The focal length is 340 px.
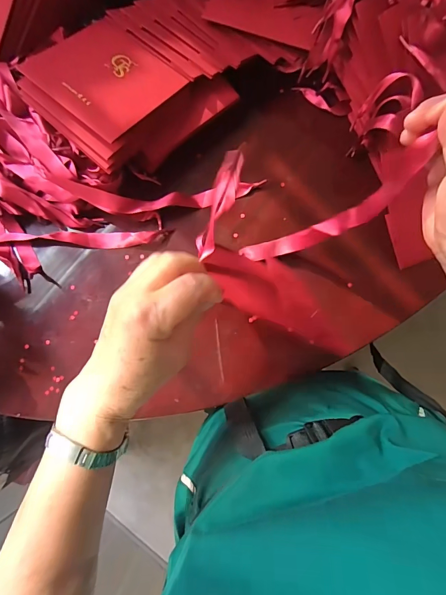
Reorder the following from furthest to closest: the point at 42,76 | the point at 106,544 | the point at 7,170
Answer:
the point at 106,544 > the point at 7,170 > the point at 42,76

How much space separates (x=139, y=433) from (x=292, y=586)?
1216mm

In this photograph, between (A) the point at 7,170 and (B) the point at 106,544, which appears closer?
(A) the point at 7,170

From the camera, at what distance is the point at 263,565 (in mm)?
185

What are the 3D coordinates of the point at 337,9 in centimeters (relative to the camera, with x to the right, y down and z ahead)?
(12.5, -31.5, 37.4)

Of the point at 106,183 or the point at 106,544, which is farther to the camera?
the point at 106,544

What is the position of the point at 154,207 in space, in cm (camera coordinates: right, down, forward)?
(-8.7, -11.6, 43.7)

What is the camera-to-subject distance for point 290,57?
42.6 centimetres

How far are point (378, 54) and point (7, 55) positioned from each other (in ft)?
1.529

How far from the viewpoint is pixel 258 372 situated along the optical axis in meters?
0.423

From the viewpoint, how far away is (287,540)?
0.192 metres

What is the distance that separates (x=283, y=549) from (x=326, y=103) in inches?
19.46

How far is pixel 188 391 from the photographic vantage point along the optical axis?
417 mm

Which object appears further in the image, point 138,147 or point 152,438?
point 152,438

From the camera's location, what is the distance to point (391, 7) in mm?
351

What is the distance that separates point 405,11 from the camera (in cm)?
34.5

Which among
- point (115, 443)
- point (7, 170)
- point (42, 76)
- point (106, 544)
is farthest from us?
point (106, 544)

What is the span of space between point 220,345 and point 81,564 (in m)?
0.244

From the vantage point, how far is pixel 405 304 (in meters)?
0.425

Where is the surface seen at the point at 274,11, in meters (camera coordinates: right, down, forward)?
(0.063, -0.353, 0.423)

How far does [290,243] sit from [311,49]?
0.239 m

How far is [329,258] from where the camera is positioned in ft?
1.443

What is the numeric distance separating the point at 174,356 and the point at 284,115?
42.9 cm
